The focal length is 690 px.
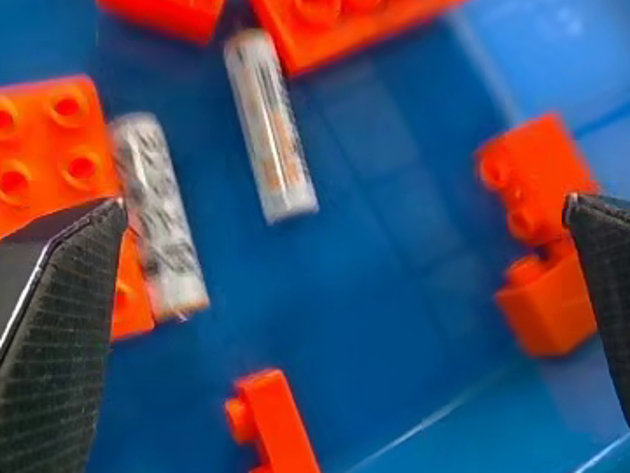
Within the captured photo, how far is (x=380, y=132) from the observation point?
0.182 metres

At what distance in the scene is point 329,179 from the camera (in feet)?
0.578

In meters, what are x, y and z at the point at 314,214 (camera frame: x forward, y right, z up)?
(0.173, 0.000, 0.006)

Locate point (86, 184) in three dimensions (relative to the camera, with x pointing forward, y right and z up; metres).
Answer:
(0.148, -0.050, 0.011)

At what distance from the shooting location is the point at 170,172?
0.524 ft

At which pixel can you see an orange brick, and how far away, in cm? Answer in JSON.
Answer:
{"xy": [39, 172], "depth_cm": 14.6}

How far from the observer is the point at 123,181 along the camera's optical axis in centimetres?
15.4

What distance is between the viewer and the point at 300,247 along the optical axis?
0.560 feet

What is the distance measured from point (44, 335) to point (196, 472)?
0.092 meters

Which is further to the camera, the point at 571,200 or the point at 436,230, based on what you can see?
the point at 436,230

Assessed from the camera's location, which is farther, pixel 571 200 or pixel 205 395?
pixel 205 395

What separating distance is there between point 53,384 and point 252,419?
0.269 ft

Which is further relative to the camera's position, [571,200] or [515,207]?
[515,207]

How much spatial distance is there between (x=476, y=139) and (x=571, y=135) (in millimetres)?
24

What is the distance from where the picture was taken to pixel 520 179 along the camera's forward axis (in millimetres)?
171

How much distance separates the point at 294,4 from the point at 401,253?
0.222 ft

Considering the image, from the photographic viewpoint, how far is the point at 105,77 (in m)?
0.166

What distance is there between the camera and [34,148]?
147 millimetres
